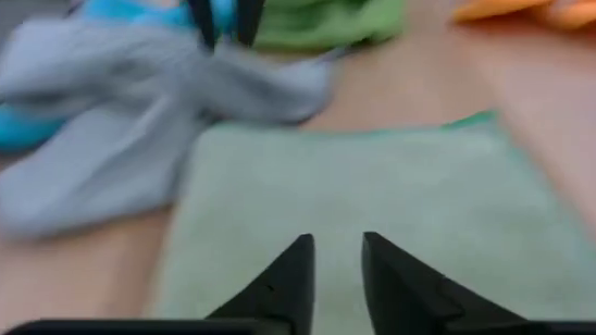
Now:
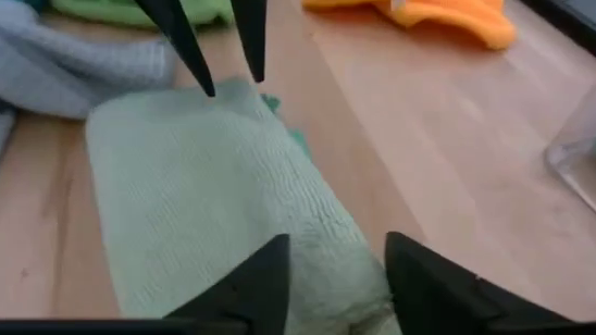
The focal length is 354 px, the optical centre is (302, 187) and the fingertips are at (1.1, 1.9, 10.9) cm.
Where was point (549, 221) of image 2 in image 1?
out of view
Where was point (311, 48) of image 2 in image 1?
[464, 61]
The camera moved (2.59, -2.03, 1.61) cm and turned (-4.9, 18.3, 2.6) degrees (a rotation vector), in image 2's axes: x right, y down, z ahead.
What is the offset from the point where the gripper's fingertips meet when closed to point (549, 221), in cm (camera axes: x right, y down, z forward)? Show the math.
In image 1: out of view, so can't triangulate
Depth ≈ 22.2 cm
Right of the camera ≈ 15.7 cm
Down from the camera ≈ 2.2 cm
From the fingertips = (right, down, depth) − fingertips = (15.7, 2.2, 22.2) − (1.1, 1.9, 10.9) = (14.6, 0.3, 11.3) cm
If I closed now, would that point be between the fingertips? no
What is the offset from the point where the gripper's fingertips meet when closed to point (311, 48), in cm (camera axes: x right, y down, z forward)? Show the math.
In image 1: (464, 61)
Lens distortion: small
With the camera's turn undone = (464, 61) rotated by (4.9, -18.3, -2.6) degrees = (338, 34)
Disparity in x = 338 − 311 = 27 px
Pixels from centre = 338 − 302 = 36 px
Depth = (focal length × move right − pixels from centre × move ahead) ÷ disparity = (354 × 2.59 − 36 × 1.61) ÷ 27 = (916.86 − 57.96) ÷ 27 = 858.9 ÷ 27 = 31.8 cm
Right of the camera = (x − centre x) × depth ÷ focal length = (311 − 302) × 31.8 ÷ 354 = 0.8 cm
Down from the camera = (y − centre y) × depth ÷ focal length = (48 − 187) × 31.8 ÷ 354 = -12.5 cm
From the fingertips = (right, down, depth) − fingertips = (0.8, -12.5, 31.8) − (1.1, 1.9, 10.9) = (-0.3, -14.4, 20.9) cm
If I closed now, would that point be between the fingertips? no
